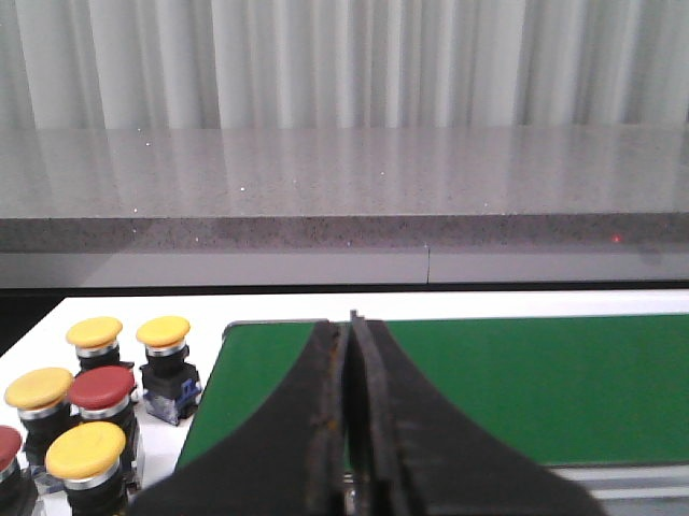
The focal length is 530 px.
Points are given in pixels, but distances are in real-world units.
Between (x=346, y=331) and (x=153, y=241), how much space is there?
0.514 meters

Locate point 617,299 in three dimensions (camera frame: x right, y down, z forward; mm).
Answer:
(293, 70, 574)

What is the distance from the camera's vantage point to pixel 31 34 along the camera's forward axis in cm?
98.2

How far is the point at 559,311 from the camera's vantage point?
55.4 centimetres

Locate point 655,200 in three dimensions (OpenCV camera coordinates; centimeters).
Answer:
(34.6, -3.8, 59.6)

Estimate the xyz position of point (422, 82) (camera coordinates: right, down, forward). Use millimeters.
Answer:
(146, -288, 1003)

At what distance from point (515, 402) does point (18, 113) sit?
1.086 metres

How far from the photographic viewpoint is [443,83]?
100.1cm

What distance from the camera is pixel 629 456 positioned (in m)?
0.269

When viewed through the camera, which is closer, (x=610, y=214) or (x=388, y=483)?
(x=388, y=483)

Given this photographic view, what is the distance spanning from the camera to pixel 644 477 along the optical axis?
0.873ft

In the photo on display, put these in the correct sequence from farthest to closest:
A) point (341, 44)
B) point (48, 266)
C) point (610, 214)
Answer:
point (341, 44) → point (48, 266) → point (610, 214)

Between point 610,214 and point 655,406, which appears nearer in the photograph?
point 655,406

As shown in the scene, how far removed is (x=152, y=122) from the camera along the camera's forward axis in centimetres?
103.9

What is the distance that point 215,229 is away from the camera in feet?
1.895

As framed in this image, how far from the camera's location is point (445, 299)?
58.3cm

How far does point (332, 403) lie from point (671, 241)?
0.600m

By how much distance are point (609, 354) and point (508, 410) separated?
0.100 m

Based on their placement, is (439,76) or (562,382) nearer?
(562,382)

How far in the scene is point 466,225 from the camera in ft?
1.873

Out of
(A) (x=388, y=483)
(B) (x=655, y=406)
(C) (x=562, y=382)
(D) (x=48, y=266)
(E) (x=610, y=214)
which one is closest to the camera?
(A) (x=388, y=483)

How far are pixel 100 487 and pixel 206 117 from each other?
2.803 feet
